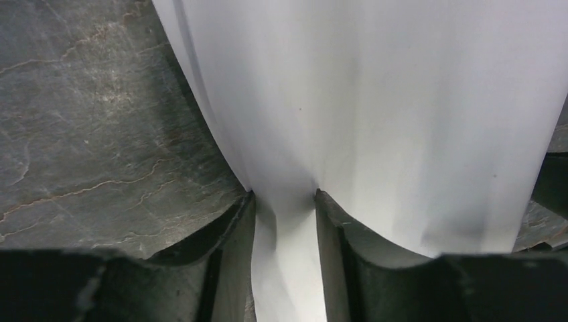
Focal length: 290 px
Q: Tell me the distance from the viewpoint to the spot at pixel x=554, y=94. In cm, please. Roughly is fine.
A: 19 cm
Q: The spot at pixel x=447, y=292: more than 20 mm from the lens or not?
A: Yes
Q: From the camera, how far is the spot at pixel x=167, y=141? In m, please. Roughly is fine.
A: 0.12 m
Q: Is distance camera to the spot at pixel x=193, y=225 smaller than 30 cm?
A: Yes
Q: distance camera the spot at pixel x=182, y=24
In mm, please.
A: 105 mm
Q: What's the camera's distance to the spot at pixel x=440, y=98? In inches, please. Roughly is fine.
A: 6 in
